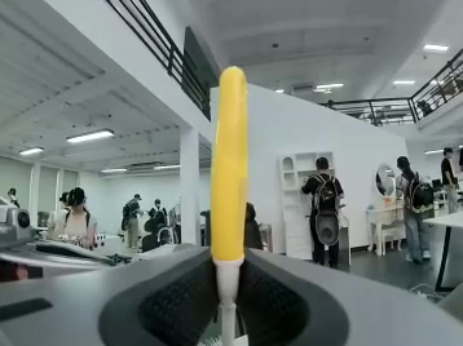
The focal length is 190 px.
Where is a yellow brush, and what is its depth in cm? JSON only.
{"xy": [228, 195], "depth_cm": 7.7}
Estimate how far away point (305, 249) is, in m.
2.69
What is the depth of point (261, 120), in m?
3.72
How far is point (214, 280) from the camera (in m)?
0.08
